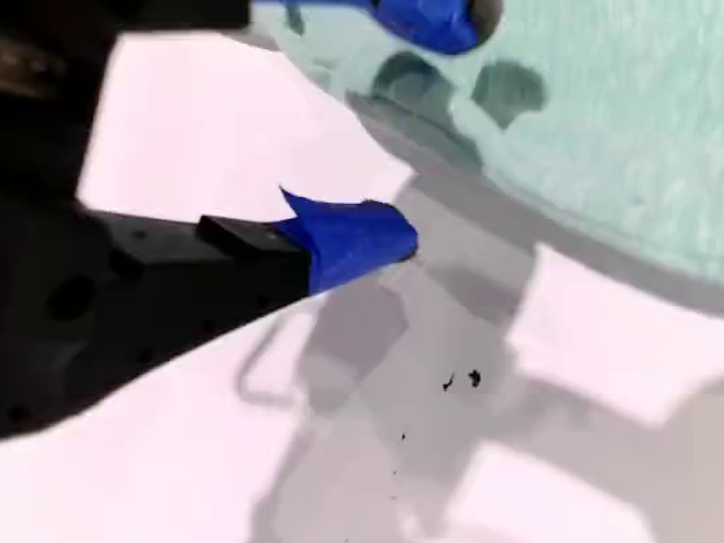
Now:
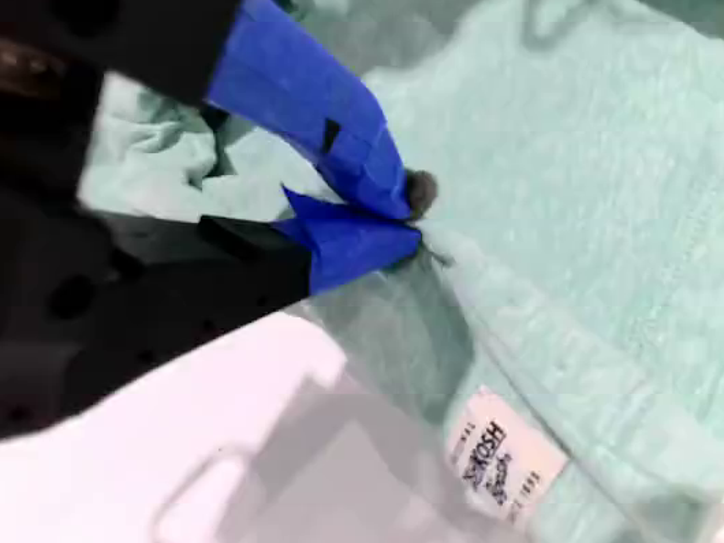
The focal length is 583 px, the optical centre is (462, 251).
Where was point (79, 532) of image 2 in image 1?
[181, 380]
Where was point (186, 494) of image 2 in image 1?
[274, 336]
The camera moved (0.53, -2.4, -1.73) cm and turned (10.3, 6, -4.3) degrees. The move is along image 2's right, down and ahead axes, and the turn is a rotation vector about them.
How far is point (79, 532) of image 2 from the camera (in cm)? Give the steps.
Same point in image 1: (181, 380)
Lens distortion: too large to triangulate
Estimated depth ≈ 17.3 cm
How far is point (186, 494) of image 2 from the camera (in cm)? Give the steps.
Same point in image 1: (274, 336)
Lens distortion: too large to triangulate
Estimated depth ≈ 16.1 cm
